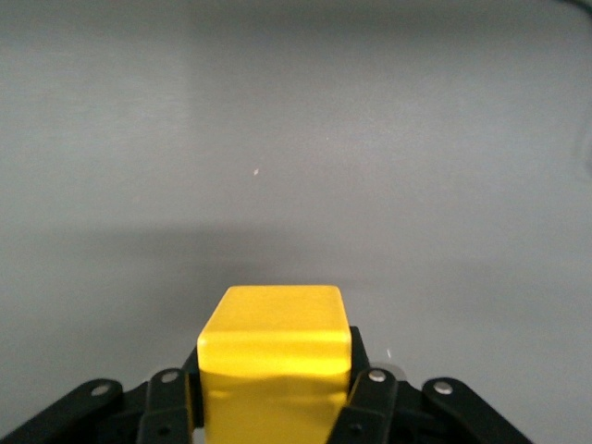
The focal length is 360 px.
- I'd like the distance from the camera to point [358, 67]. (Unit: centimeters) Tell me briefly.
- Along the camera's viewing axis, point [358, 67] is 32 cm out.
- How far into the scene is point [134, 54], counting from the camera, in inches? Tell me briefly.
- Along the camera's viewing axis, point [134, 54] is 13 in out.
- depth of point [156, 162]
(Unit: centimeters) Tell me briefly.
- From where the picture was taken, point [156, 162] is about 34 cm away.
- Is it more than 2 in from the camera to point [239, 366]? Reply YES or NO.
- YES
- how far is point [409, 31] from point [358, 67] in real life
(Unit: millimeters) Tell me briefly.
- distance from point [358, 67] to point [409, 31] is roughly 54 mm
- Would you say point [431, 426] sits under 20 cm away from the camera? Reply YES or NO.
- YES
